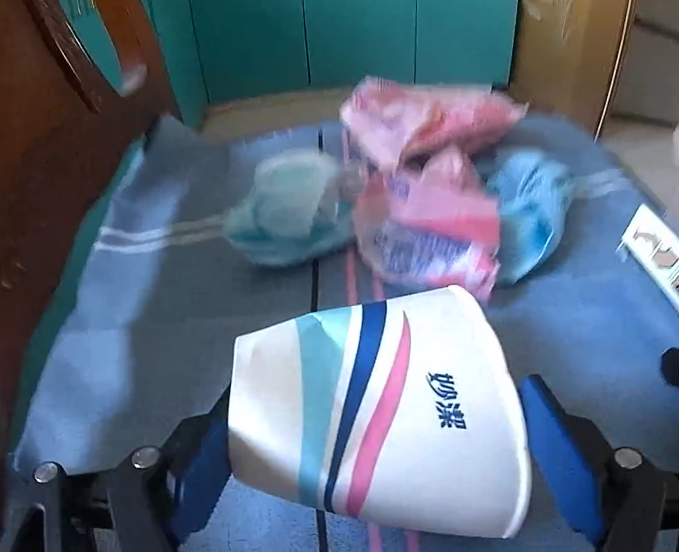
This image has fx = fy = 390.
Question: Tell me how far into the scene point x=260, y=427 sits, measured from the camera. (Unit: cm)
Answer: around 9.7 cm

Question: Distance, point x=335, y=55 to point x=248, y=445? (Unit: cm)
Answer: around 150.5 cm

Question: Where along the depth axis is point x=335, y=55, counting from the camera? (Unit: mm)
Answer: around 1309 mm

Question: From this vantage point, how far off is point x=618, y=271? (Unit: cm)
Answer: around 19.2 cm

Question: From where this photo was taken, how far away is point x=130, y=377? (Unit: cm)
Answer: around 18.7 cm

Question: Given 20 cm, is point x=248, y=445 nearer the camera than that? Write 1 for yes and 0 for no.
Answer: 1

